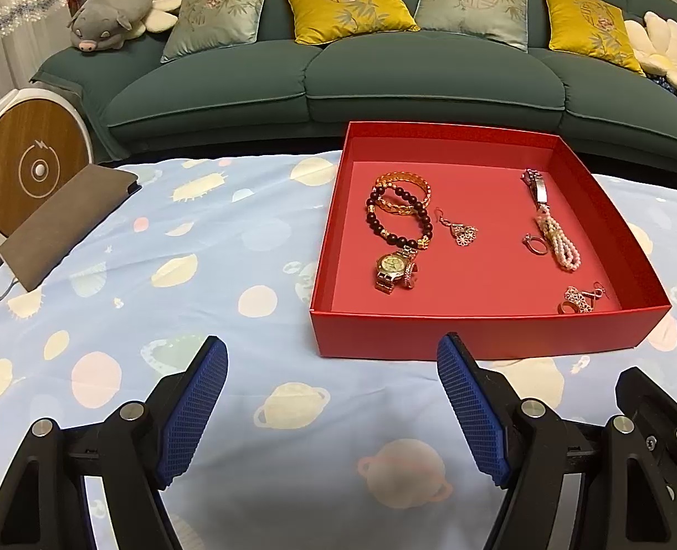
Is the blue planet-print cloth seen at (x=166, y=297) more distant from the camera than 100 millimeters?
yes
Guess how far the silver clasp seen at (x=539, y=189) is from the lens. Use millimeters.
approximately 292 millimeters
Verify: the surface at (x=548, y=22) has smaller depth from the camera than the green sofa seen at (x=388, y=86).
no
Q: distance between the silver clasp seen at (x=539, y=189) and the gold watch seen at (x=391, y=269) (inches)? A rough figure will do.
approximately 7 inches
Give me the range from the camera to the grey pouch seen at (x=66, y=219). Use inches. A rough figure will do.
approximately 13 inches
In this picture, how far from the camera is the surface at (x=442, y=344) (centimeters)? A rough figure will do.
approximately 11 centimeters
